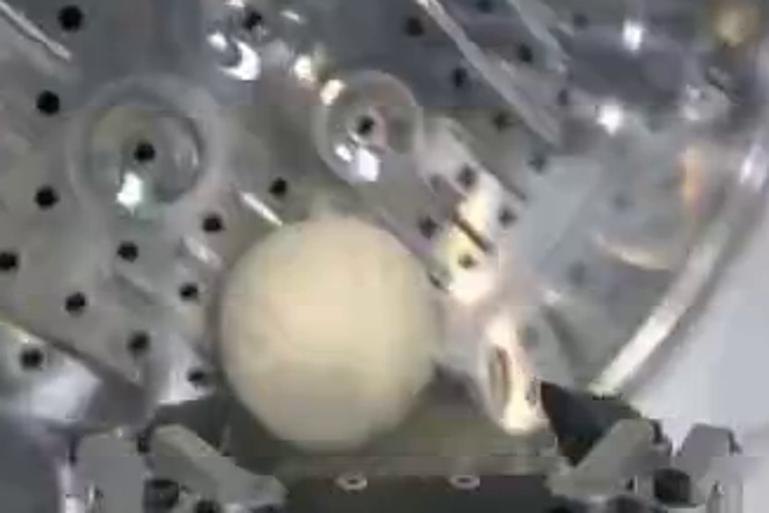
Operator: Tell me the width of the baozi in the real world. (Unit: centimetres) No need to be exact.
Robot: Approx. 7 centimetres.
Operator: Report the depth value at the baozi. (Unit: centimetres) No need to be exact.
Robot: Approx. 23 centimetres.
